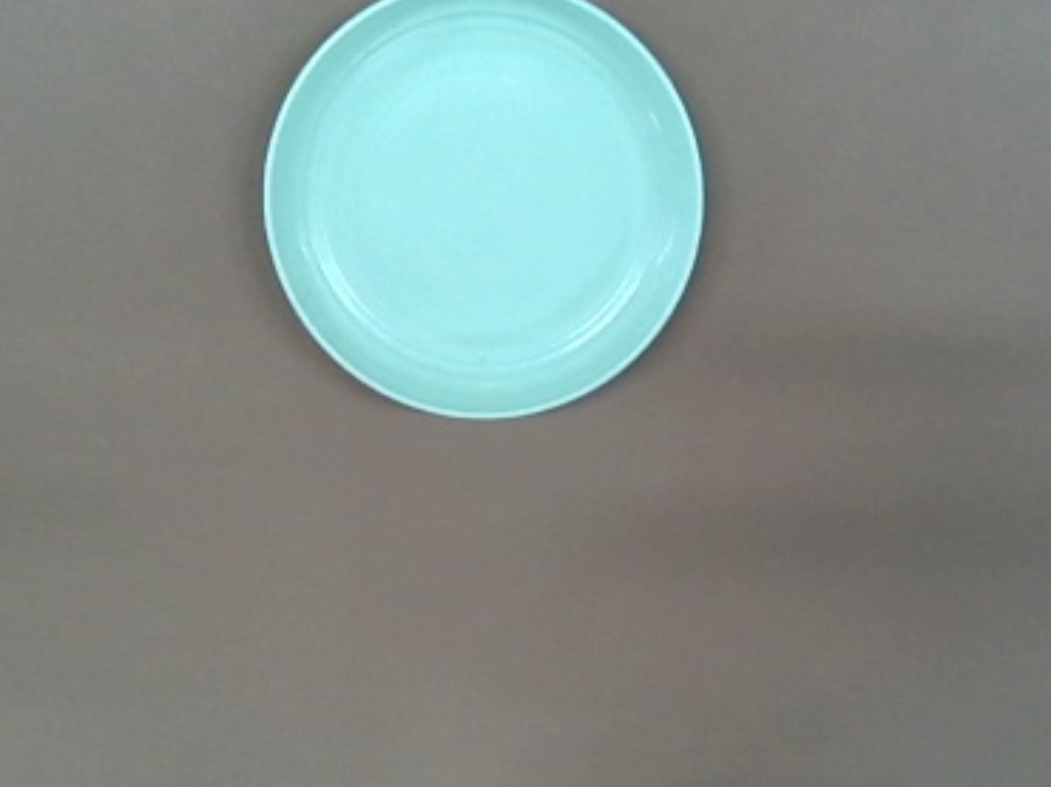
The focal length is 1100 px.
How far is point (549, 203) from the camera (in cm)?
51.7
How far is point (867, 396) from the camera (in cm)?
55.8
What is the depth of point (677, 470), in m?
0.57
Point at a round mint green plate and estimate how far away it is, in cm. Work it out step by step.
Location: (484, 166)
Edges: (265, 196), (703, 196)
Apparent size = 703 - 265 = 438 px
Physical size ≈ 19.8 cm
Depth = focal length × physical size / apparent size = 1100 × 19.8 / 438 = 49.7 cm
